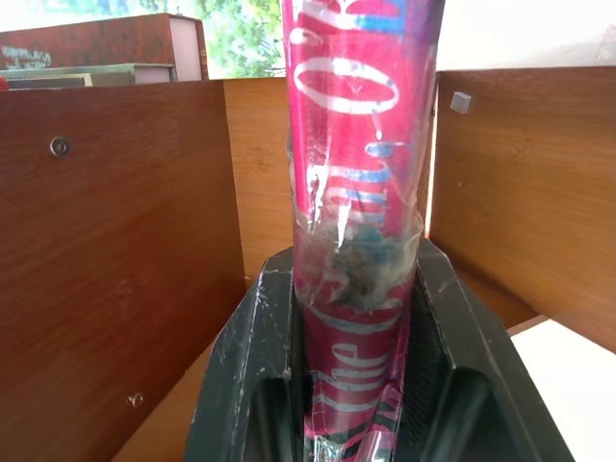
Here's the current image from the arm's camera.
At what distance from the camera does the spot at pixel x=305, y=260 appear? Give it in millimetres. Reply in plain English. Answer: Maybe 63 mm.
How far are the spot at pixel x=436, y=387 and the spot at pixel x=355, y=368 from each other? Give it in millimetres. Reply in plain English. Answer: About 14 mm.
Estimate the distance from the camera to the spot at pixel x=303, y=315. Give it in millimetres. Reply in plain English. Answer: Maybe 67 mm.
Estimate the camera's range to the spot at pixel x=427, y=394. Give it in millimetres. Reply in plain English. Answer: The camera is 63 mm from the spot at pixel x=427, y=394.
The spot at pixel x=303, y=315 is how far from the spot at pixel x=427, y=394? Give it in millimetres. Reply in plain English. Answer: Best guess: 24 mm.
